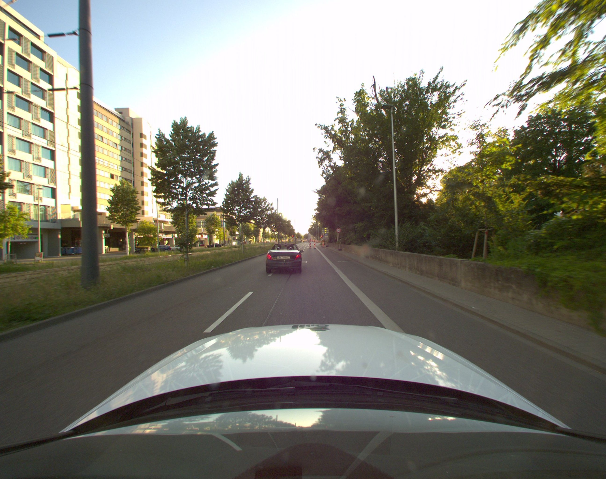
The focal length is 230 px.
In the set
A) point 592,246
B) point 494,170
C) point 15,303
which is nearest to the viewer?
point 15,303

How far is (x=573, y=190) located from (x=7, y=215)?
41.7 meters

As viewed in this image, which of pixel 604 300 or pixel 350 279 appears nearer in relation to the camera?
pixel 604 300

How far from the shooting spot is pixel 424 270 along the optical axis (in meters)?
8.34

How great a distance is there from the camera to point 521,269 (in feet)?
14.8

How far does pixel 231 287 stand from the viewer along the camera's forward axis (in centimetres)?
742

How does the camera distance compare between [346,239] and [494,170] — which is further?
[346,239]

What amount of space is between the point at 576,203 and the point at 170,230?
6951cm

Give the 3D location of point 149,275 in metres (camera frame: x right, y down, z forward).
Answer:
(-5.25, 1.22, 7.54)

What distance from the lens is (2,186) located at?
1214 cm

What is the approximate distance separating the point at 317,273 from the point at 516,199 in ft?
28.5

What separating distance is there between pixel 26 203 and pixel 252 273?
41.2 meters

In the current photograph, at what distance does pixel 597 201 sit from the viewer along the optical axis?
16.3 ft

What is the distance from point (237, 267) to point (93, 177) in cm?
761

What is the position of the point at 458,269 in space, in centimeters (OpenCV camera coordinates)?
(428, 87, 641)

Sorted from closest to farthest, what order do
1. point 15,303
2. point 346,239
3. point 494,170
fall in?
1. point 15,303
2. point 494,170
3. point 346,239

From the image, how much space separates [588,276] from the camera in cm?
342

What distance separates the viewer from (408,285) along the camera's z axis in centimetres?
742

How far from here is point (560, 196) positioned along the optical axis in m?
6.00

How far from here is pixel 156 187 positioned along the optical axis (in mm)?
10873

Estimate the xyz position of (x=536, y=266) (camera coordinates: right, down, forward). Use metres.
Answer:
(4.41, 0.53, 4.35)

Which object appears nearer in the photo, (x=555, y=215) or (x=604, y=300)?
(x=604, y=300)

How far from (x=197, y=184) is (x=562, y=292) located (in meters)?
12.4
